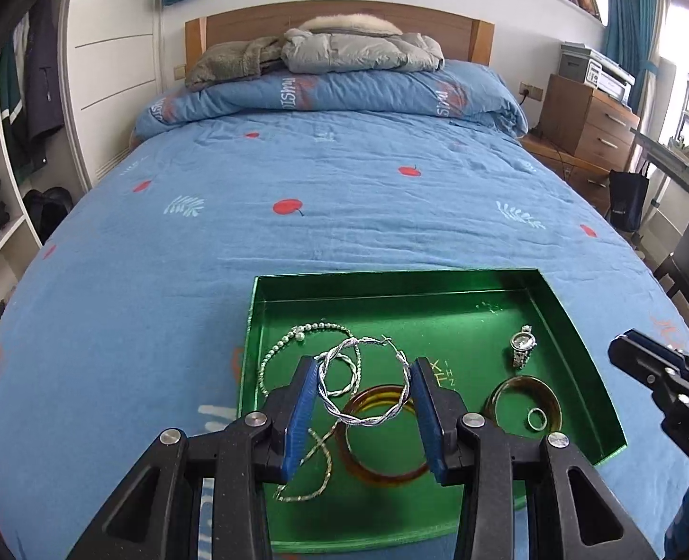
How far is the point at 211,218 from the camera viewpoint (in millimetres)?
389

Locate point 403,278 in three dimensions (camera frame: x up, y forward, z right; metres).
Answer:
(0.001, 0.271, 0.056)

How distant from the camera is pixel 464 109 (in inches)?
34.69

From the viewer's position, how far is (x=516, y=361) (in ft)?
0.725

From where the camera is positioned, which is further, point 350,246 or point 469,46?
point 469,46

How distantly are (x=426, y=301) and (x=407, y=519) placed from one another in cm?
20.0

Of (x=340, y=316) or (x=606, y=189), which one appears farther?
(x=606, y=189)

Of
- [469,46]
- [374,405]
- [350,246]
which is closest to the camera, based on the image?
[374,405]

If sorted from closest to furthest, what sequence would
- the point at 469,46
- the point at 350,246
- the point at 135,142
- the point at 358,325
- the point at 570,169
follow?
the point at 358,325 < the point at 350,246 < the point at 135,142 < the point at 469,46 < the point at 570,169

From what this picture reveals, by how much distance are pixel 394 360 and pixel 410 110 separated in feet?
3.129

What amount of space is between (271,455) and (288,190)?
431 millimetres

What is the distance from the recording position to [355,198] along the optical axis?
1.412ft

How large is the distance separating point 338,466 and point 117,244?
1.444ft

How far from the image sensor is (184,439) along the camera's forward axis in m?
0.063

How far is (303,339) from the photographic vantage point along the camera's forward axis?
0.243 meters

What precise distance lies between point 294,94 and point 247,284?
2.737 feet

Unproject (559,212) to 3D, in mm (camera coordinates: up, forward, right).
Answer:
(141, 464, 433)

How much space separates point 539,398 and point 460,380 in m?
0.076

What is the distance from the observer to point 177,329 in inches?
9.87

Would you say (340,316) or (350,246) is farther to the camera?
(350,246)

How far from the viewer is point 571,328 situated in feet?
0.721

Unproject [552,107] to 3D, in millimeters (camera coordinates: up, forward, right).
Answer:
(1022, 1145, 1179)

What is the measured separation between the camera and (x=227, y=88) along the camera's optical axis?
0.810 m
